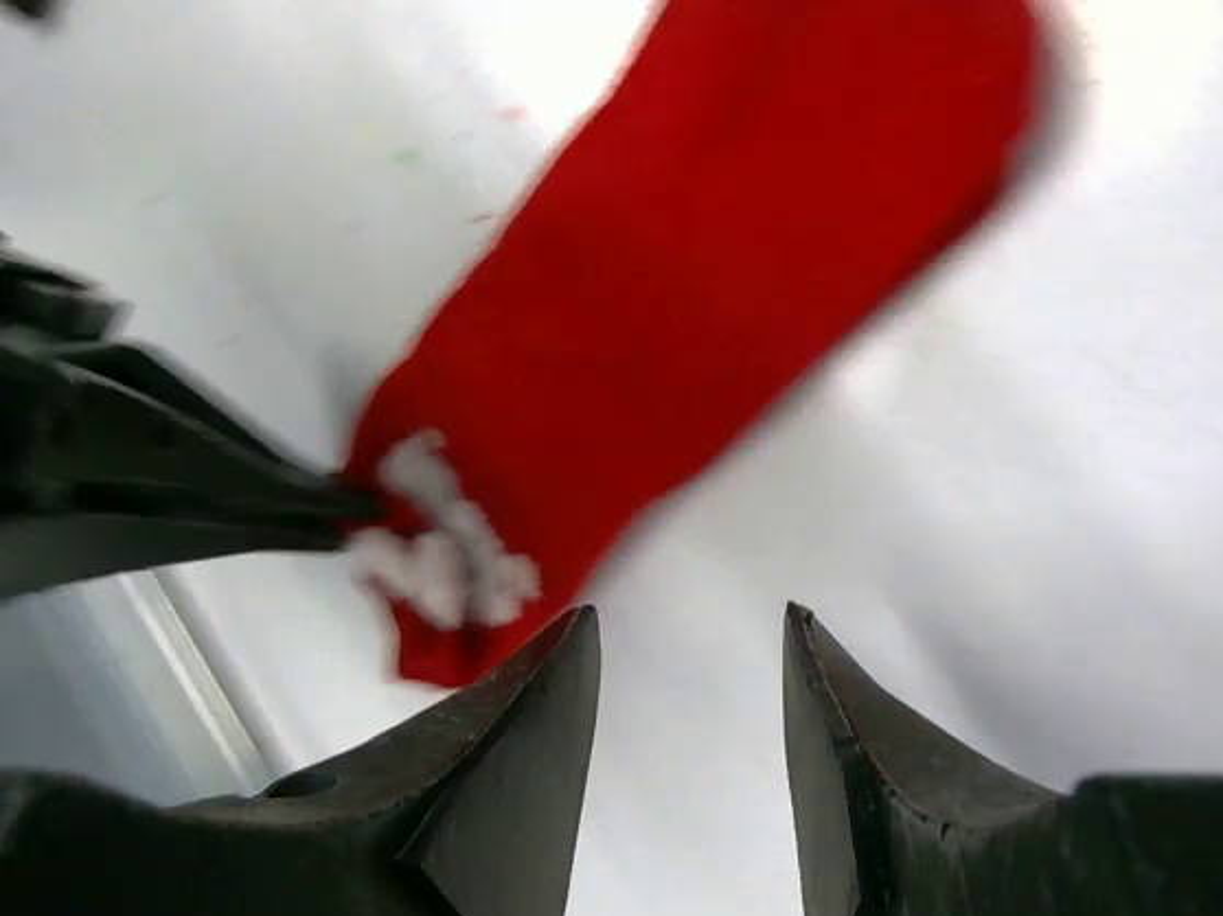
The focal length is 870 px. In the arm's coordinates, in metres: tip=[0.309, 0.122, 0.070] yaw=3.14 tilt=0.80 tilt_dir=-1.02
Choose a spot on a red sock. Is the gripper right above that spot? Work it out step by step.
Red sock: at (785, 154)
Where the gripper would land: (820, 551)
Offset right in the picture ≈ -0.006 m
Offset up in the picture ≈ 0.086 m
Picture right, in the arm's axes = (cos(yaw), sin(yaw)) = (cos(3.14), sin(3.14)) = (-1.000, 0.002)
Picture up, in the arm's axes = (-sin(yaw), cos(yaw)) = (-0.002, -1.000)
Move = offset right × picture right + offset up × picture up = -0.006 × (-1.000, 0.002) + 0.086 × (-0.002, -1.000) = (0.006, -0.086) m
Target = tip + move = (0.309, 0.122) + (0.006, -0.086) = (0.315, 0.036) m
Length of the move = √(0.006² + (-0.086)²) = 0.086 m
Lined up (within 0.02 m)? 0.086 ≥ 0.02, so no
